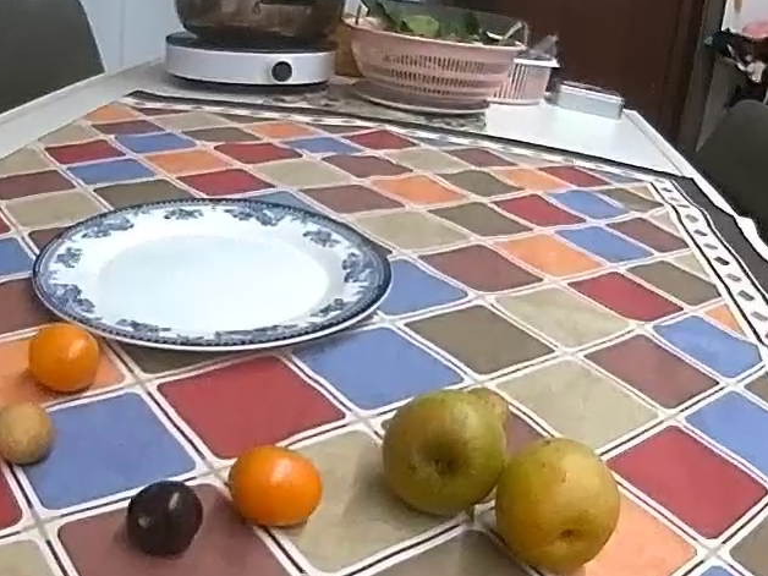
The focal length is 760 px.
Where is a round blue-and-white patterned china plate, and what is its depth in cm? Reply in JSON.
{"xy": [180, 275], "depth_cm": 46.7}
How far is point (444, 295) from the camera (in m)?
0.47
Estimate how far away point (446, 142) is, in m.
0.84
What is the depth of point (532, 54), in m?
1.08
